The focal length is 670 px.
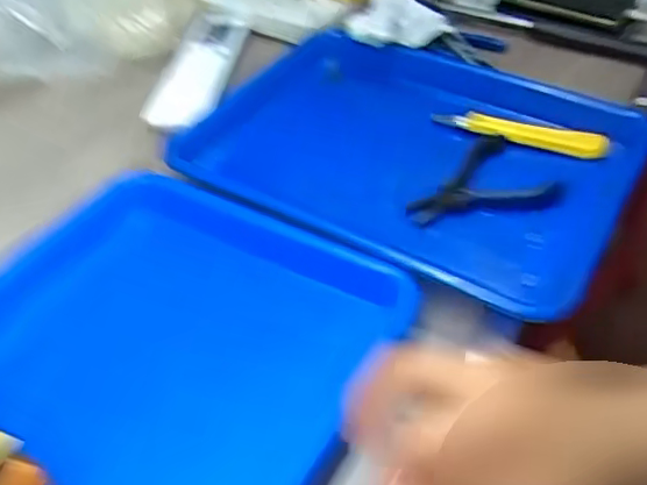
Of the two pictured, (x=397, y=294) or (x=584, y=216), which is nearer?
(x=397, y=294)

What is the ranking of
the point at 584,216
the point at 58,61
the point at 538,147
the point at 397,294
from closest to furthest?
the point at 397,294 < the point at 584,216 < the point at 538,147 < the point at 58,61

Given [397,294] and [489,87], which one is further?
[489,87]

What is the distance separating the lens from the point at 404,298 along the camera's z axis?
0.42m

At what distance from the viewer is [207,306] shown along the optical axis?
0.50 m

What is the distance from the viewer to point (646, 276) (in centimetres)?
147.7

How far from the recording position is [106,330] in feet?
1.61

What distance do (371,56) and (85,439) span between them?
40.2 cm

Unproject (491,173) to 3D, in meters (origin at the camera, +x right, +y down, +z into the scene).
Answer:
(0.132, -0.054, 0.516)

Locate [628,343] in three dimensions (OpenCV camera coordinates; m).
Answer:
(0.695, 0.230, 1.502)

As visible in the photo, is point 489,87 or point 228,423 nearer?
point 228,423

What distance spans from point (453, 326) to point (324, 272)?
0.09 meters

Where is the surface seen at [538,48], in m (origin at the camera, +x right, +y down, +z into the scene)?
(0.219, -0.198, 0.666)

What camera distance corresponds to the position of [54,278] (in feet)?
1.57

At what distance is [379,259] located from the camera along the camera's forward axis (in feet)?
1.41

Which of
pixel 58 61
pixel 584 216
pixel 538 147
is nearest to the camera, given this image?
pixel 584 216

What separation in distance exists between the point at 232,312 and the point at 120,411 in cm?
10.4

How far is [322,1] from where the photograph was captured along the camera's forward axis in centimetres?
68.6

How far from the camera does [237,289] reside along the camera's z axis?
0.49 m

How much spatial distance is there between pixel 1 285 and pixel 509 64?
19.56 inches

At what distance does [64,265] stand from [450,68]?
0.36 m

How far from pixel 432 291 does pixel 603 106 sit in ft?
0.79

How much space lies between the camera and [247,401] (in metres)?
0.49
